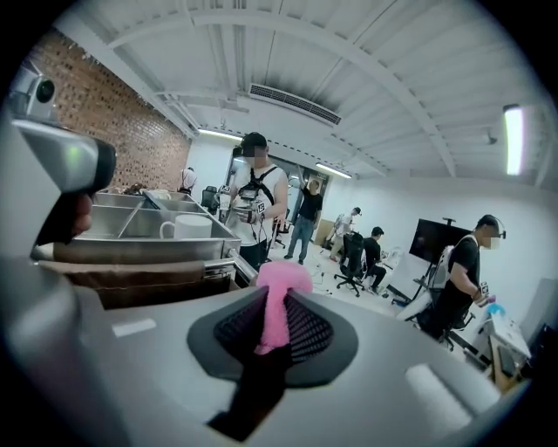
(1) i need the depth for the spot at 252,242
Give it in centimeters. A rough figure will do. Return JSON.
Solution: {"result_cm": 124}
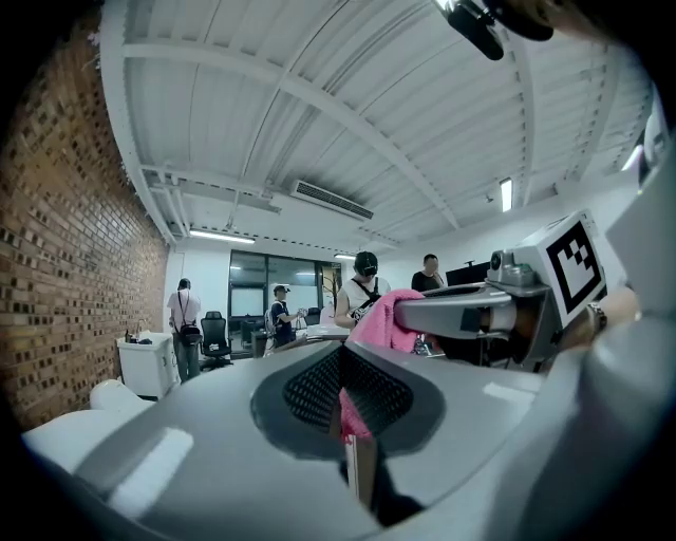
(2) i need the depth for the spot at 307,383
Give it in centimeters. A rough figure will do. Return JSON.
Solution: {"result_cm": 7}
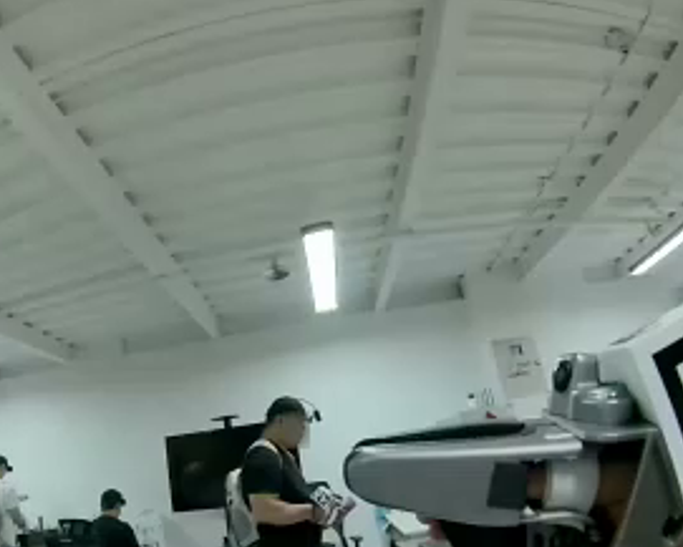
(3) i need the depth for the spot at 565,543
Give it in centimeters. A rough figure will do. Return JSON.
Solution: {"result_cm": 13}
